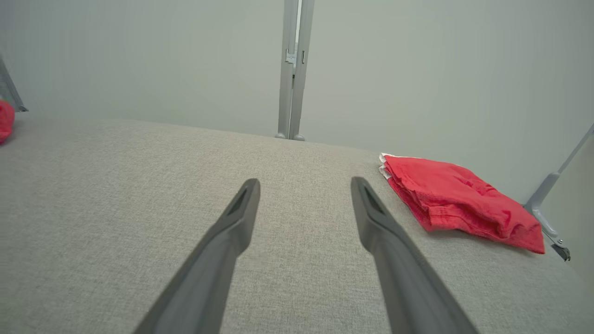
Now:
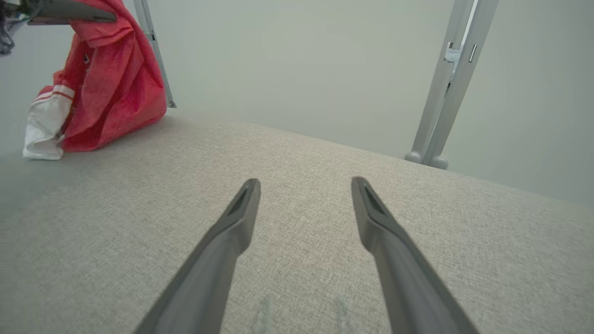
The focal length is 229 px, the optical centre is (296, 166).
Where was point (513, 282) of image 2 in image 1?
[290, 183]
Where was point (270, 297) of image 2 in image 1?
[144, 213]
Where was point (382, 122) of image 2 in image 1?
[252, 111]
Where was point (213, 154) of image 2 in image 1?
[88, 144]
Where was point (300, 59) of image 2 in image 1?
[170, 59]
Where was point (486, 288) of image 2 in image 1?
[275, 187]
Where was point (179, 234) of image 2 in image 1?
[68, 197]
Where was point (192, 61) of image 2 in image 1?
[47, 61]
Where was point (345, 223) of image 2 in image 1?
[198, 171]
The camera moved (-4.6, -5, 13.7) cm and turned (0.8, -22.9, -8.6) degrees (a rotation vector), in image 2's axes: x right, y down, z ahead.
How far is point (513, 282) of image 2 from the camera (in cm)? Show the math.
Same point in image 1: (290, 183)
Lens distortion: too large to triangulate
Depth ≈ 15.9 cm
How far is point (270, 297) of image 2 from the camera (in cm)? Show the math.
Same point in image 1: (144, 213)
Lens distortion: small
Corrected for the turn = (144, 213) rotated by (-0.8, 22.9, 8.6) degrees = (248, 195)
Disparity in y = 195 − 297 = -102 px
Pixels from centre = 195 − 166 = 29 px
Depth = (focal length × move down − pixels from centre × move ahead) ÷ disparity = (229 × (-5) − 29 × 13.7) ÷ (-102) = (-1145 − 397.3) ÷ (-102) = -1542.3 ÷ (-102) = 15.1 cm
